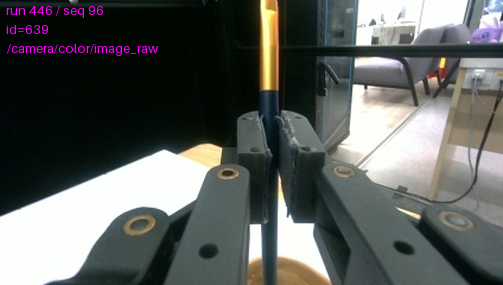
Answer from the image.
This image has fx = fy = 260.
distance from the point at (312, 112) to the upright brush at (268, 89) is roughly 1392 mm
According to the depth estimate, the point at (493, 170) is 1587 mm from the camera.
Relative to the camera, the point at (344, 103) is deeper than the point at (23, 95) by 1161 mm.
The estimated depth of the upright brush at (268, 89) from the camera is 93 mm.
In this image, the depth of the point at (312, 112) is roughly 1435 mm.
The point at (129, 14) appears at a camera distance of 1004 mm.
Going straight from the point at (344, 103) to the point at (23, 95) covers 1852 mm.
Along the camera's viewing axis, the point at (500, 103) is 1028 mm out.
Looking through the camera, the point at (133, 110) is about 1093 mm away.
